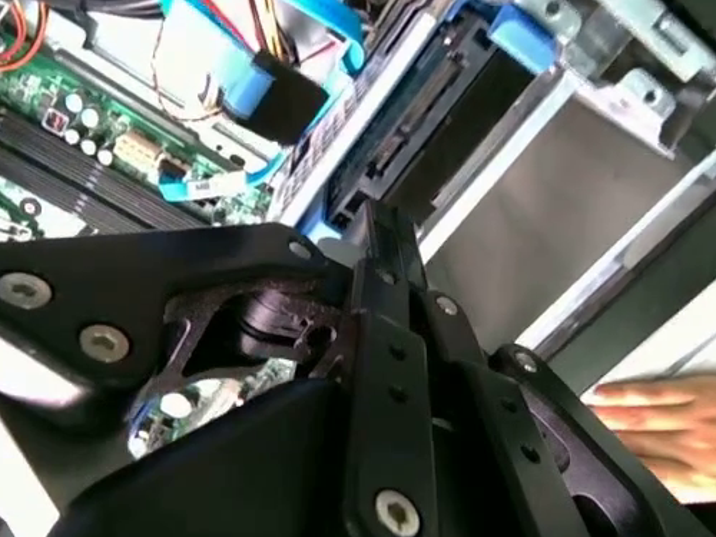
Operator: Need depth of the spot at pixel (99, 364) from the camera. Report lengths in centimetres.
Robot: 6.8
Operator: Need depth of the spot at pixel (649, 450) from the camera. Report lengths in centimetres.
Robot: 38.6
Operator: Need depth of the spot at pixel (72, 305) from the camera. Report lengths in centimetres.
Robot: 7.3
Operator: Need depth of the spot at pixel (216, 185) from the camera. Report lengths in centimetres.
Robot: 25.5
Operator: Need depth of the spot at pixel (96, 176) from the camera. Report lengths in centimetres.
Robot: 29.6
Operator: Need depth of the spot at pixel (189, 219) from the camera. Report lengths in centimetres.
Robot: 31.1
